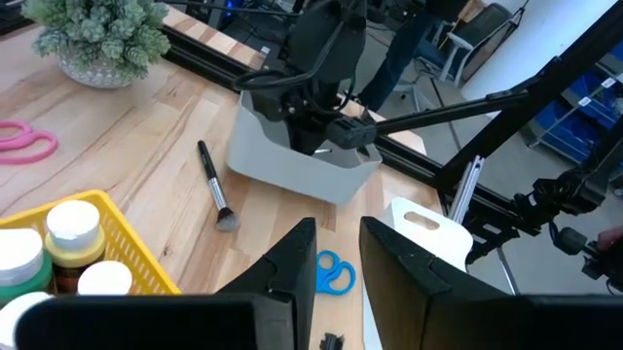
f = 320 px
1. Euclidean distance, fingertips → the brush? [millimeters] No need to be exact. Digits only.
279
